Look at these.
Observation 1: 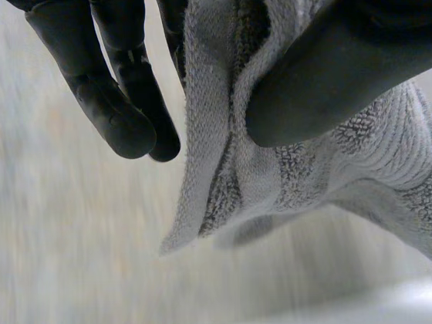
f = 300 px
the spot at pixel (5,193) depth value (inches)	20
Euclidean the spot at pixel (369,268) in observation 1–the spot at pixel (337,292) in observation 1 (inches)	3
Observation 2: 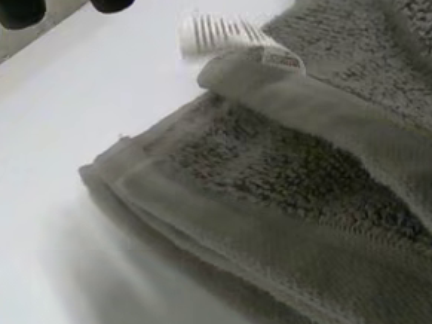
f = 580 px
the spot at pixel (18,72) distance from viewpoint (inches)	22
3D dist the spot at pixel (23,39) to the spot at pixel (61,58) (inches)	7
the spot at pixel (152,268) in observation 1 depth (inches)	21
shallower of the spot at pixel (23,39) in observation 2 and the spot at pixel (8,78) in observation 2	spot at pixel (8,78) in observation 2
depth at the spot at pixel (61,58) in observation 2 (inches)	20
